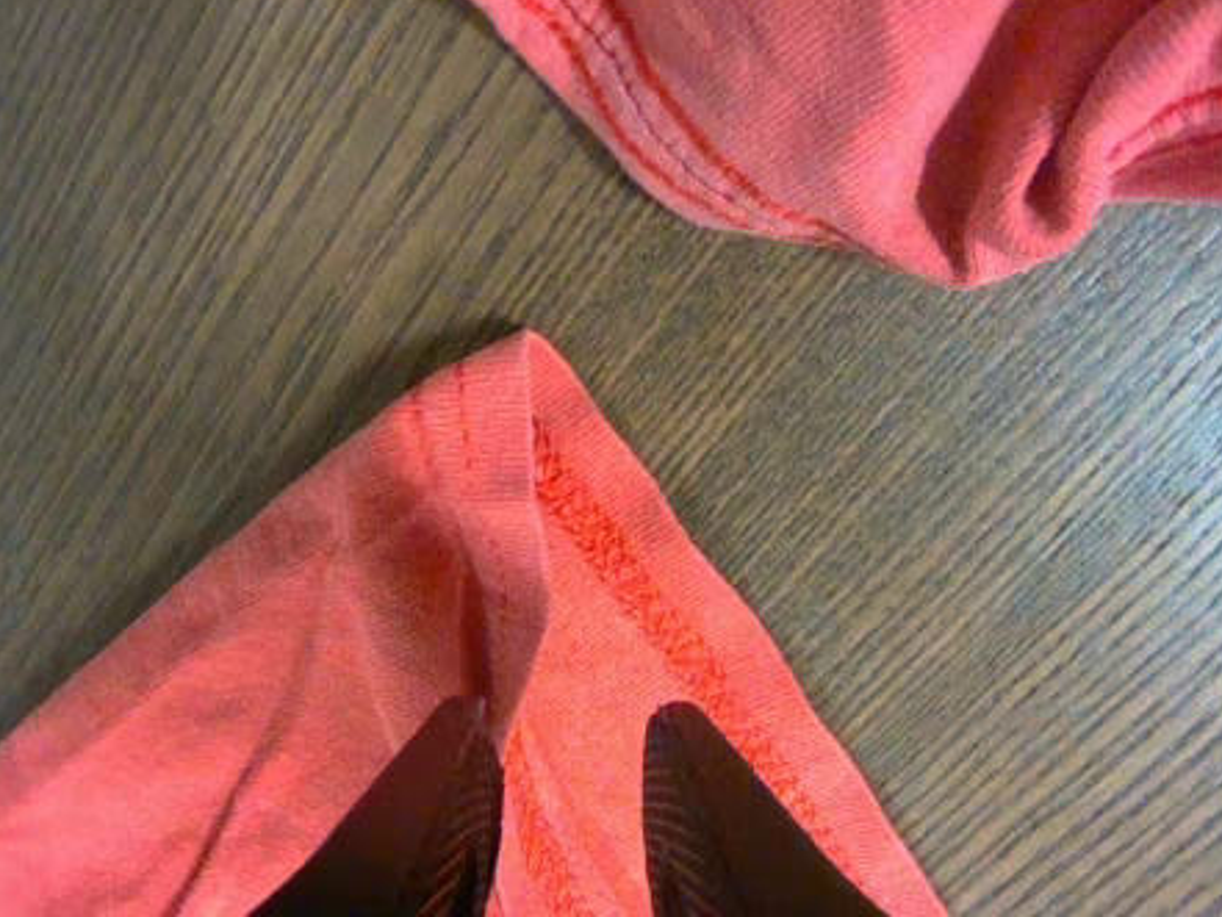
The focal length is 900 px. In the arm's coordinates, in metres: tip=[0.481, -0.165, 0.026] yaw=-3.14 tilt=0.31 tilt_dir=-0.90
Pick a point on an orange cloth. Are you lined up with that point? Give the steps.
Orange cloth: pixel (469, 566)
Going straight down, the gripper lands at: (601, 640)
Error right in the picture ≈ -0.018 m
Error up in the picture ≈ 0.009 m
Picture right, in the arm's axes = (cos(yaw), sin(yaw)) = (cos(-3.14), sin(-3.14)) = (-1.000, -0.002)
Picture up, in the arm's axes = (-sin(yaw), cos(yaw)) = (0.002, -1.000)
Move = error right · picture right + error up · picture up = -0.018 · (-1.000, -0.002) + 0.009 · (0.002, -1.000) = (0.018, -0.009) m
New position = tip + move = (0.481, -0.165) + (0.018, -0.009) = (0.499, -0.174) m
Length of the move = √(0.018² + (-0.009)²) = 0.02012 m
Lined up (within 0.02 m)? 0.02012 ≥ 0.02, so no
